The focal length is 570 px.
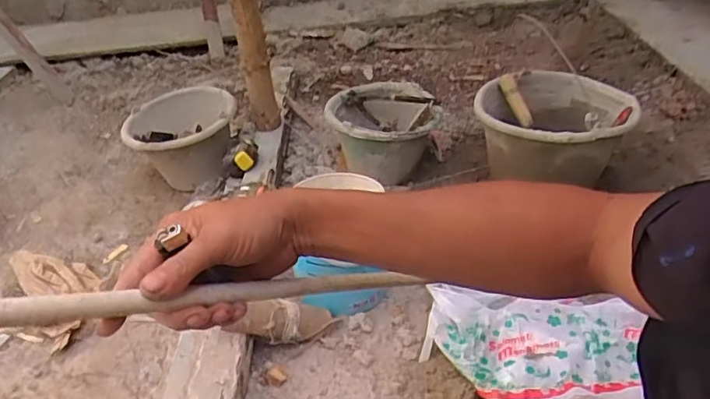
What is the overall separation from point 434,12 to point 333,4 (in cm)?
66.8

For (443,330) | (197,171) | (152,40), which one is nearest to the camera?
(443,330)

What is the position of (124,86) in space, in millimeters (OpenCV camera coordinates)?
(-811, -398, 2014)

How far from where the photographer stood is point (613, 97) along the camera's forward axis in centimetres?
114.9

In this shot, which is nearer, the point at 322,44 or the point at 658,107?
the point at 658,107

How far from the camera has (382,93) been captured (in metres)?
1.287

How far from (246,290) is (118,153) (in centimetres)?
124.5

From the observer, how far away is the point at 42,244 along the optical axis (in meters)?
1.262

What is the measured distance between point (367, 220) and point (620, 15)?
1574 millimetres

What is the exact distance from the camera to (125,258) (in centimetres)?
118.1

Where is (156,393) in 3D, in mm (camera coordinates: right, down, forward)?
(-306, 299, 885)

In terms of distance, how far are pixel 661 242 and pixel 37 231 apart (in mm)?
1315

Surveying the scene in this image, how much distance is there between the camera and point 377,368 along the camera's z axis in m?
0.879

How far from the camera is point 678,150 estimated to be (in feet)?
3.973

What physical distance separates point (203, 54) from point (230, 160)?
1.342 m

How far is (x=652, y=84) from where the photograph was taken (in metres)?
1.406

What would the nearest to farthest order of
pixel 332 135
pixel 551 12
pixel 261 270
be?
pixel 261 270, pixel 332 135, pixel 551 12

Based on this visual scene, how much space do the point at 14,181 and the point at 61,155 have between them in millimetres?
152

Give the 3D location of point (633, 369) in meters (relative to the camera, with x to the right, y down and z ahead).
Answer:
(0.389, 0.238, 0.802)

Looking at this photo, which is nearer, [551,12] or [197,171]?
[197,171]

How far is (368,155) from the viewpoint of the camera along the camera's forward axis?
1.201m

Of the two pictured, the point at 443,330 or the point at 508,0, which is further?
the point at 508,0

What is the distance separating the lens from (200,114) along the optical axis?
1.436 m
